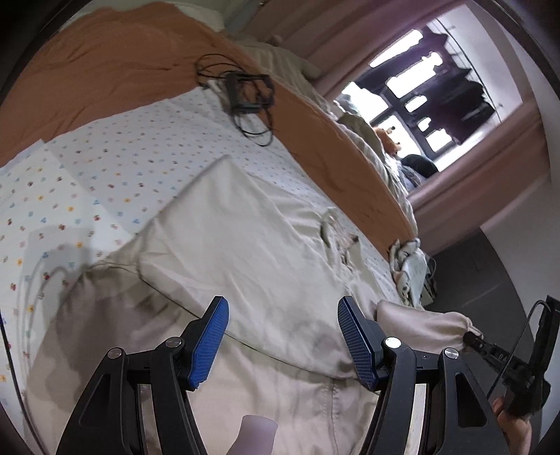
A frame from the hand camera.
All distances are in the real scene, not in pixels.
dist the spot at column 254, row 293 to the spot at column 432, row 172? It comes to 185.5 cm.
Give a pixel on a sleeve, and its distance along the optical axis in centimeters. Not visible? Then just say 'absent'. column 420, row 322, 33.1 cm
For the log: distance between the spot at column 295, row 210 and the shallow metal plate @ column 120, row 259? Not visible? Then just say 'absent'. absent
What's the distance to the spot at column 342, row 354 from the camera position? I'd estimate 31.0 cm.
